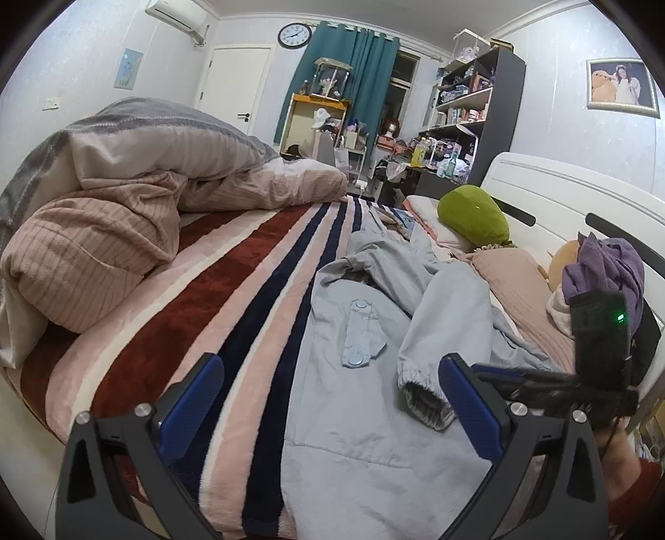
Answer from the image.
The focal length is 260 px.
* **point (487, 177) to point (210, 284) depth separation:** 0.98 metres
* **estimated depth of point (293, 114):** 2.52 metres
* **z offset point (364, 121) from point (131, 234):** 2.26 metres
